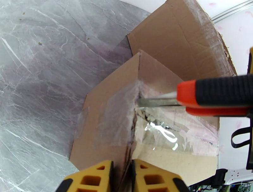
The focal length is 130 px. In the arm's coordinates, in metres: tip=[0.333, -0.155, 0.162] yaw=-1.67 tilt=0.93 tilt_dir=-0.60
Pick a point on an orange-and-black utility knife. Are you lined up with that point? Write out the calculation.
Orange-and-black utility knife: pixel (215, 95)
Where the gripper would land, going straight down: (126, 164)
Error right in the picture ≈ 0.000 m
Error up in the picture ≈ 0.034 m
Picture right, in the arm's axes = (cos(yaw), sin(yaw)) = (cos(-1.67), sin(-1.67)) = (-0.099, -0.995)
Picture up, in the arm's axes = (-sin(yaw), cos(yaw)) = (0.995, -0.099)
Move = error right × picture right + error up × picture up = 0.000 × (-0.099, -0.995) + 0.034 × (0.995, -0.099) = (0.034, -0.003) m
New position = tip + move = (0.333, -0.155) + (0.034, -0.003) = (0.367, -0.158) m
Distance to move = √(0.034² + (-0.003)²) = 0.034 m
Lined up (within 0.02 m)? 0.034 ≥ 0.02, so no
